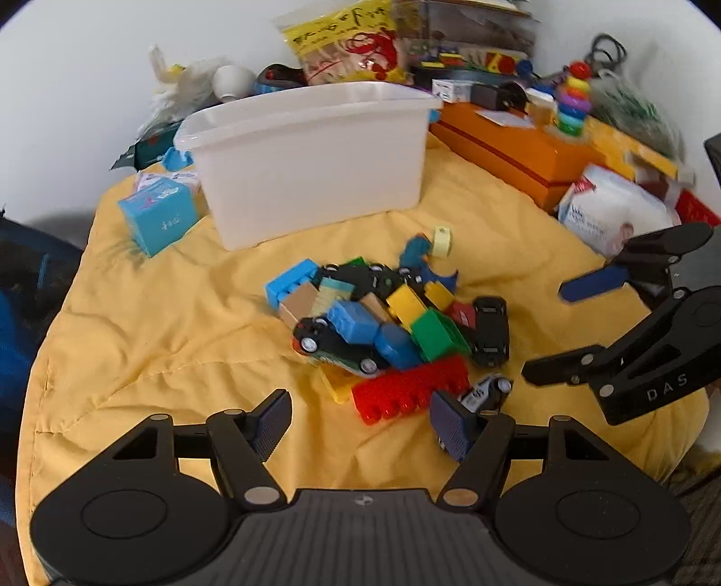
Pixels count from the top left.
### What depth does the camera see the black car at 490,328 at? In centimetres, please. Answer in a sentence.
Along the camera's viewing axis, the black car at 490,328 is 25 cm out.

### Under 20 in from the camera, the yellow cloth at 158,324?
Yep.

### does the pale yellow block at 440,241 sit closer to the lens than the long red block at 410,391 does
Nope.

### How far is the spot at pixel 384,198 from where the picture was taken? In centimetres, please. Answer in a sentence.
The camera sees the spot at pixel 384,198 at a depth of 37 cm.

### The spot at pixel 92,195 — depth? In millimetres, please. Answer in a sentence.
The spot at pixel 92,195 has a depth from the camera of 660 mm.

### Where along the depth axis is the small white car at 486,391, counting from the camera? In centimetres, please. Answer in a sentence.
From the viewpoint of this photo, the small white car at 486,391 is 20 cm away.

